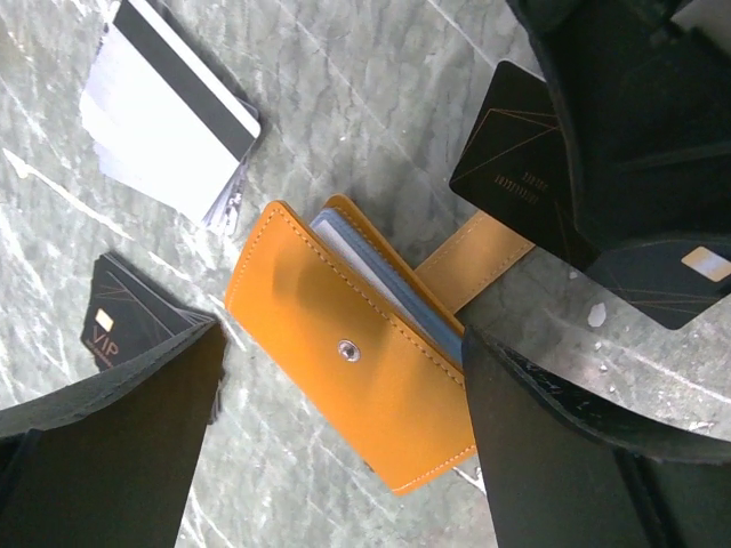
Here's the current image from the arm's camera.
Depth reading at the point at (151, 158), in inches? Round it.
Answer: around 9 inches
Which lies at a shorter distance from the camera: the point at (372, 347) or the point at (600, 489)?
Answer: the point at (600, 489)
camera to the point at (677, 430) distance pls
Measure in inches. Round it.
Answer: around 3 inches
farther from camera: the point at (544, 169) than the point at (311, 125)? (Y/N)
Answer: N
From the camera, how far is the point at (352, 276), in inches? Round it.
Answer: around 6 inches
